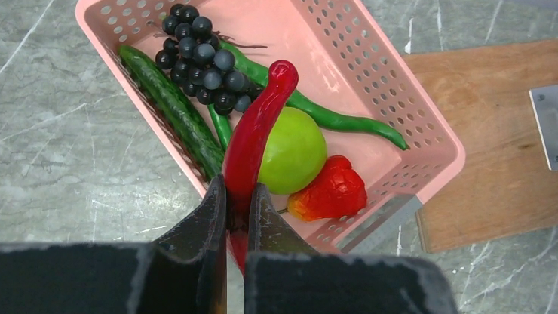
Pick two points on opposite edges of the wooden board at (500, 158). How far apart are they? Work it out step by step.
True size ~ 22.2 cm
Edges: (491, 46), (507, 235)
Size in pixels = sqrt((507 - 491)**2 + (235 - 46)**2) = 190 px
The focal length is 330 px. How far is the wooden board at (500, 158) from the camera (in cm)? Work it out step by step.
Distance from the camera = focal length * true size / size in pixels = 330 * 22.2 / 190 = 38.6 cm
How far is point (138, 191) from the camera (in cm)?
32.1
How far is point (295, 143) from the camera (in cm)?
27.0
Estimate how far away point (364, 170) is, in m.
0.354
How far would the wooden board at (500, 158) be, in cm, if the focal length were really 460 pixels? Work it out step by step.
Distance from the camera = focal length * true size / size in pixels = 460 * 22.2 / 190 = 53.7 cm
